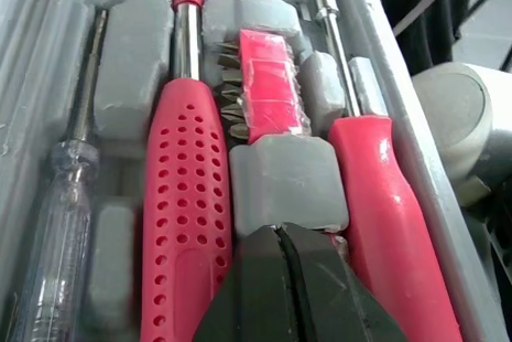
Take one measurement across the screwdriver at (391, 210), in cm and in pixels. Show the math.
True size ≈ 1.8 cm
Endpoints: (349, 224), (417, 202)
Size in pixels = sqrt((417 - 349)^2 + (224 - 202)^2) = 71 px
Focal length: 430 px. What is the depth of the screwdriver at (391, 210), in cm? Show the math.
Depth = focal length * true size / size in pixels = 430 * 1.8 / 71 = 10.9 cm
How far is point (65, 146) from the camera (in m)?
0.11
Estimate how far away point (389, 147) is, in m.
0.12
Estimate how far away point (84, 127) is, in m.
0.11
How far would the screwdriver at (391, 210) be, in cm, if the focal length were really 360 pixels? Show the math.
Depth = focal length * true size / size in pixels = 360 * 1.8 / 71 = 9.1 cm
